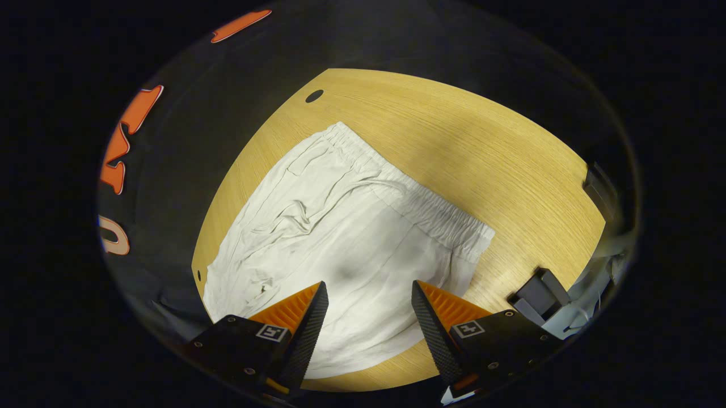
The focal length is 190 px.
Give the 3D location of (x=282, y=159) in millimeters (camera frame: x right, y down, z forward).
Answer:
(-144, -98, 286)

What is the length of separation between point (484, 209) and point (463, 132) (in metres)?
0.12

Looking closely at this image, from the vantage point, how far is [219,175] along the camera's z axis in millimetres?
426

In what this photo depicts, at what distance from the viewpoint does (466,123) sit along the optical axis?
18.9 centimetres

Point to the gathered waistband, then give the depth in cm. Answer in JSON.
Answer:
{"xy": [420, 204], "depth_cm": 18.0}

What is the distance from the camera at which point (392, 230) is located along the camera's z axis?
180 millimetres

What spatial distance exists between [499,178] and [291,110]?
1.553 ft

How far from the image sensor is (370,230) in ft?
0.61

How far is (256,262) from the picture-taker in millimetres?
245

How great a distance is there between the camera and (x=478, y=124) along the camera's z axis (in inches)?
7.14

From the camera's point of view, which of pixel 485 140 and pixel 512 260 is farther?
pixel 485 140

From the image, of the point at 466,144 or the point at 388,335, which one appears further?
the point at 466,144

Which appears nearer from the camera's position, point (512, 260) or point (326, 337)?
point (512, 260)

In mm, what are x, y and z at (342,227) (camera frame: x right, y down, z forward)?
(-24, 24, 199)

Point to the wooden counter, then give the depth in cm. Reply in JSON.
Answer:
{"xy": [481, 153], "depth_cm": 17.2}

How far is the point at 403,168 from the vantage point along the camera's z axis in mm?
208

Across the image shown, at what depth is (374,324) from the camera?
155 millimetres

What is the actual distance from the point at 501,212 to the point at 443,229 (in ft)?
0.23

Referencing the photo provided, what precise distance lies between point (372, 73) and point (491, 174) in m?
0.36
